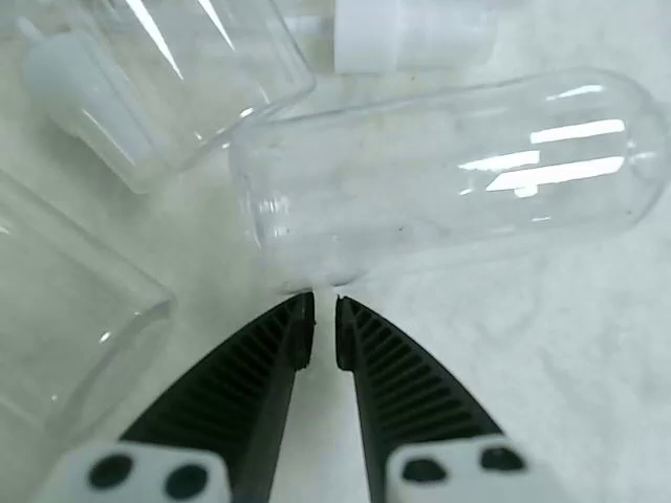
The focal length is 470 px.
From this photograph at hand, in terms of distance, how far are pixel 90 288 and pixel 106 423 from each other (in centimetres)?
4.3

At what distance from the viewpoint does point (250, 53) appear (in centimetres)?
15.2

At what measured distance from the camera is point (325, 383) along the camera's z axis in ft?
0.502

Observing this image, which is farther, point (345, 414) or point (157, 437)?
point (345, 414)

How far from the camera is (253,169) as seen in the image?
152 mm

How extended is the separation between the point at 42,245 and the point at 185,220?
0.144 ft

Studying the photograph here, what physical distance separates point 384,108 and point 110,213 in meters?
0.095

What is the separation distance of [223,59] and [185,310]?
0.266ft

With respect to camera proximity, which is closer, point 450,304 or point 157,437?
point 157,437

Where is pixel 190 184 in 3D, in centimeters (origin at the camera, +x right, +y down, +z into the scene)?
(-5.0, -2.2, 15.4)

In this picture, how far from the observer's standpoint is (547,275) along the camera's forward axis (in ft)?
0.531

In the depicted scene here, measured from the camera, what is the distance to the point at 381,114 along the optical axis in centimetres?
15.7

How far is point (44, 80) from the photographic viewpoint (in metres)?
0.141

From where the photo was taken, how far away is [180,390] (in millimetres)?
97

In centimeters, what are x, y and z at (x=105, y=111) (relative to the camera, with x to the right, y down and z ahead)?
(-7.2, -4.2, 14.3)

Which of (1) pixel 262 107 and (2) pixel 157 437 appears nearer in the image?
(2) pixel 157 437

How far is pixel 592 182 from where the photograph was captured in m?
0.158
